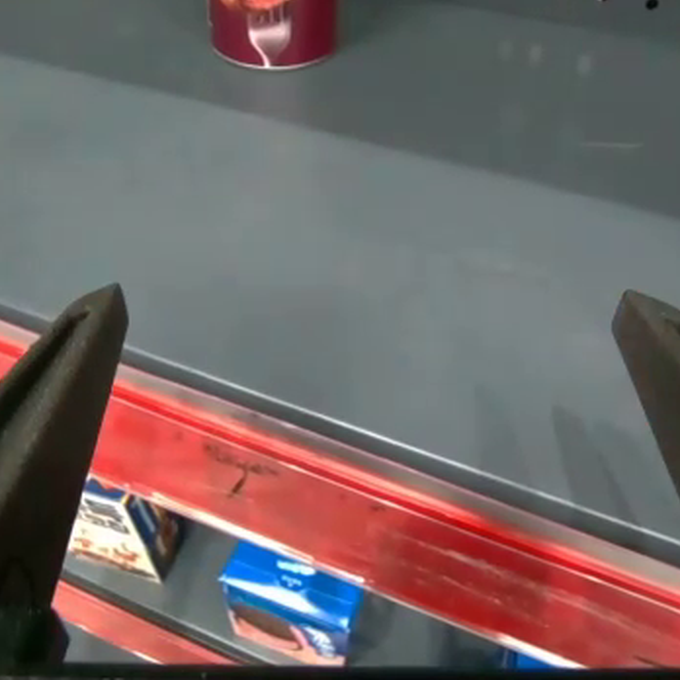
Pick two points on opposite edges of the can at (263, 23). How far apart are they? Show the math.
Real span ≈ 6.0 cm
Opposite edges: (210, 23), (337, 23)
Apparent span = 337 - 210 = 127 px
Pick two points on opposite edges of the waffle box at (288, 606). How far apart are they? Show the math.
Real span ≈ 9.2 cm
Opposite edges: (222, 578), (350, 632)
Apparent span = sqrt((350 - 222)^2 + (632 - 578)^2) = 139 px
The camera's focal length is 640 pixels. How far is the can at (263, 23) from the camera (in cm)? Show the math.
Distance from the camera = focal length * real span / apparent span = 640 * 6.0 / 127 = 30.2 cm
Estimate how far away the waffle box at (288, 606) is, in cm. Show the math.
Distance from the camera = focal length * real span / apparent span = 640 * 9.2 / 139 = 42.4 cm
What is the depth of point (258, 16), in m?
0.284
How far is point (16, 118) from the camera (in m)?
0.274
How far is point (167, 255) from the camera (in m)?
0.226
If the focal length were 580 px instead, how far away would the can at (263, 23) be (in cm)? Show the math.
Distance from the camera = focal length * real span / apparent span = 580 * 6.0 / 127 = 27.4 cm
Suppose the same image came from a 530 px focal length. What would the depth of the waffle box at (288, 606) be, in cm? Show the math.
Distance from the camera = focal length * real span / apparent span = 530 * 9.2 / 139 = 35.1 cm
